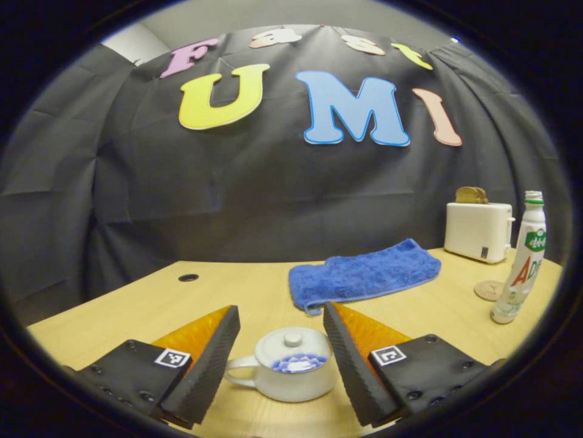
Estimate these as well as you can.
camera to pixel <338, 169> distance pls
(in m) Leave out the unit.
0.533

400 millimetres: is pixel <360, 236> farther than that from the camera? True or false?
true

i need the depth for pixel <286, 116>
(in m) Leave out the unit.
0.517

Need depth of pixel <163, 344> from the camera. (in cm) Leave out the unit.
6.7

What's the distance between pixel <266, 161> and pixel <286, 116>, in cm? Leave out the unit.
17.5

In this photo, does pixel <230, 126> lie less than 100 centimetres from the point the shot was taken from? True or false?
true

